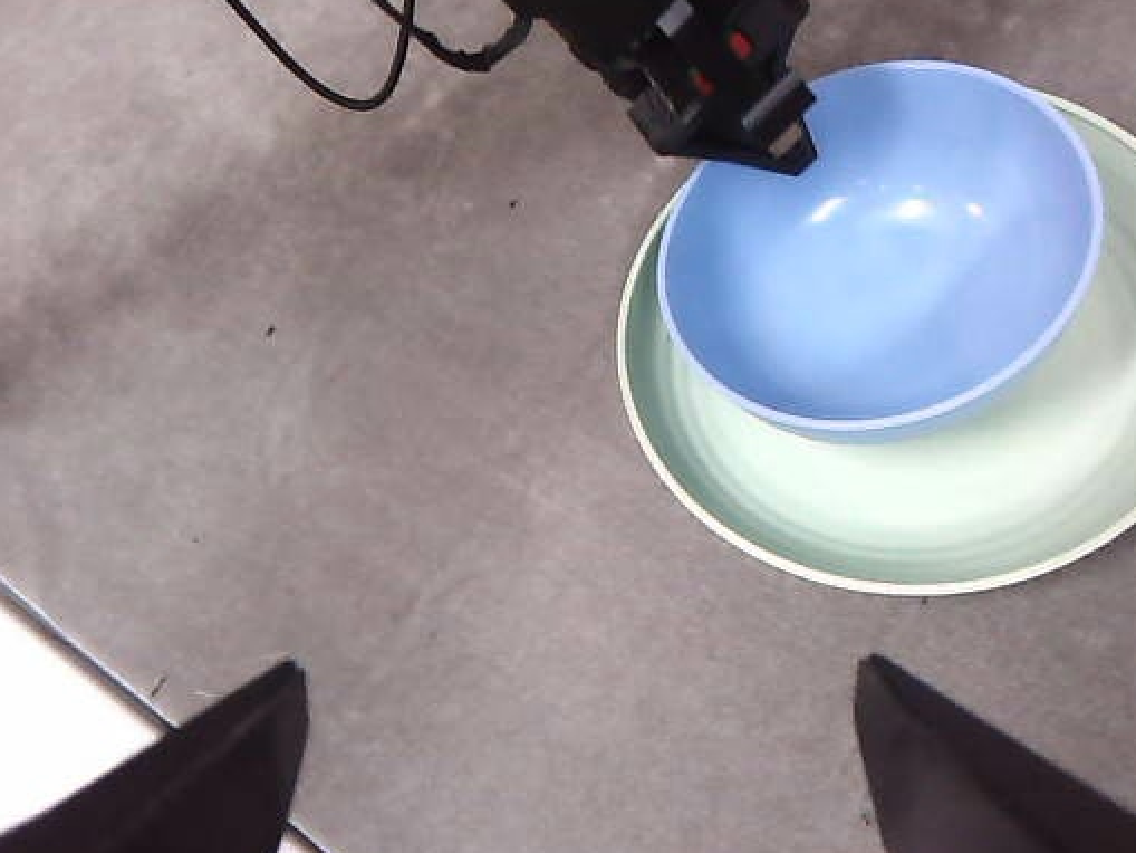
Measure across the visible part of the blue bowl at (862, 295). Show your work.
Actual span ~ 13.5 cm
Edge pixels: (710, 378), (1063, 123)
Span in pixels = sqrt((1063 - 710)**2 + (378 - 123)**2) = 435 px
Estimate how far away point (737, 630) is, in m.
0.345
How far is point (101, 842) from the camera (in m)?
0.081
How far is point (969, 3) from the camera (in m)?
0.418
